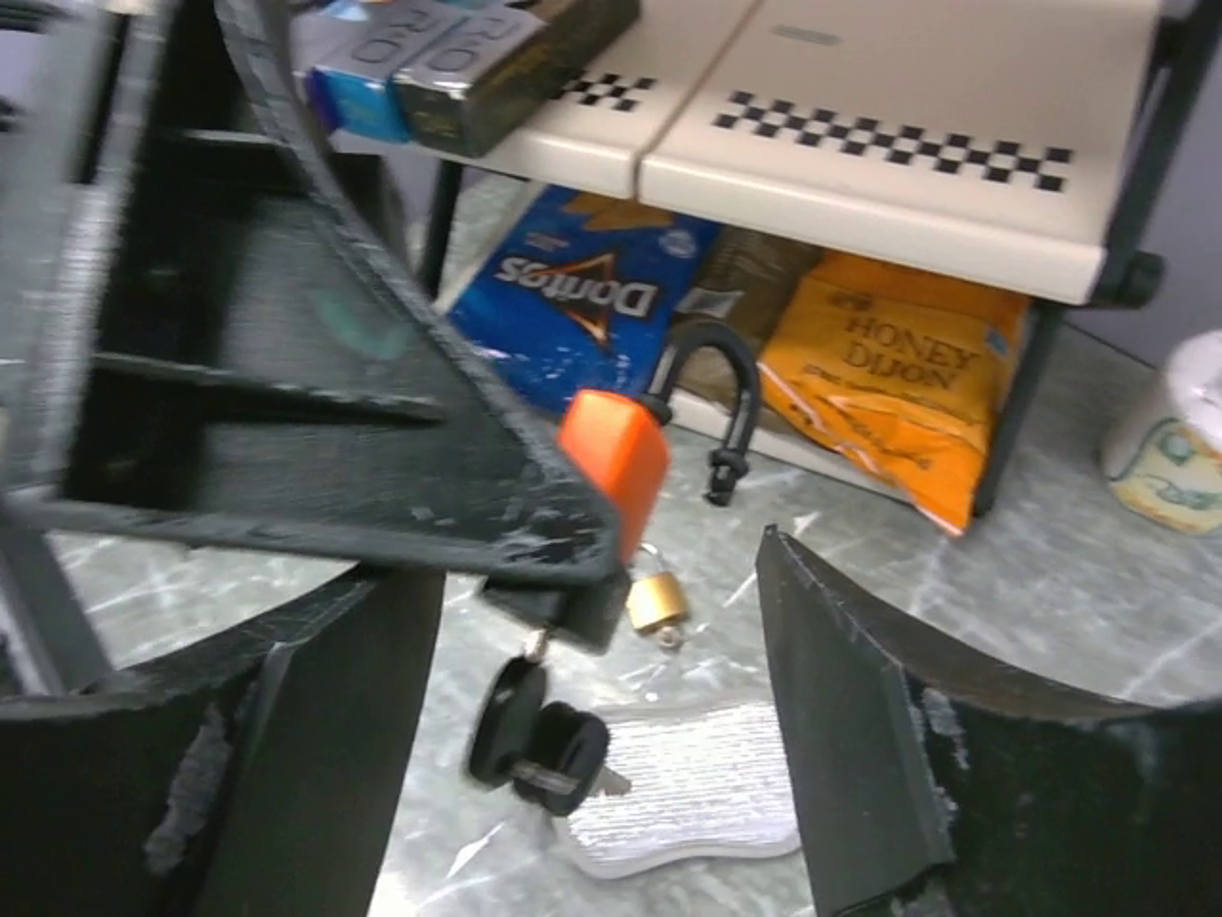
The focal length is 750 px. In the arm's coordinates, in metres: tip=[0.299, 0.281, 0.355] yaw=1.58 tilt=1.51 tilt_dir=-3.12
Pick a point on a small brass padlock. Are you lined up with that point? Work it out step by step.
Small brass padlock: pixel (659, 610)
Going straight down, the gripper lands at: (598, 547)
Offset right in the picture ≈ -0.012 m, after correcting for the viewing angle (in raw pixels, the point is right of the landing spot)
Offset up in the picture ≈ 0.137 m, after correcting for the viewing angle (in raw pixels, the point is below the landing spot)
Picture right, in the arm's axes = (cos(yaw), sin(yaw)) = (cos(1.58), sin(1.58)) = (-0.009, 1.000)
Picture up, in the arm's axes = (-sin(yaw), cos(yaw)) = (-1.000, -0.009)
Move = offset right × picture right + offset up × picture up = -0.012 × (-0.009, 1.000) + 0.137 × (-1.000, -0.009) = (-0.137, -0.013) m
New position = tip + move = (0.299, 0.281) + (-0.137, -0.013) = (0.162, 0.268) m
Length of the move = √((-0.137)² + (-0.013)²) = 0.138 m
Lined up (within 0.02 m)? 0.138 ≥ 0.02, so no
